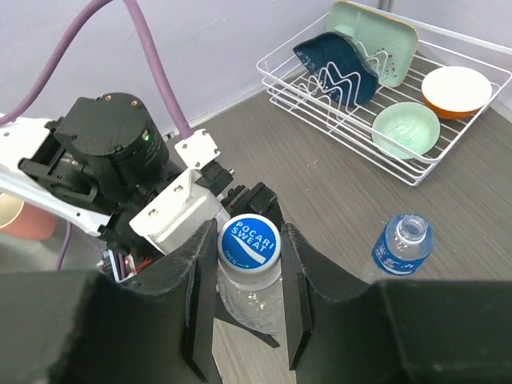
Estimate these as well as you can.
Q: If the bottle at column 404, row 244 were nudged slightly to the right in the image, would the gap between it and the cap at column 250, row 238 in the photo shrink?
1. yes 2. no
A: 2. no
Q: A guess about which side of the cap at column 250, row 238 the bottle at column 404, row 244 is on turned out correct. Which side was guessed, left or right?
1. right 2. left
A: 1. right
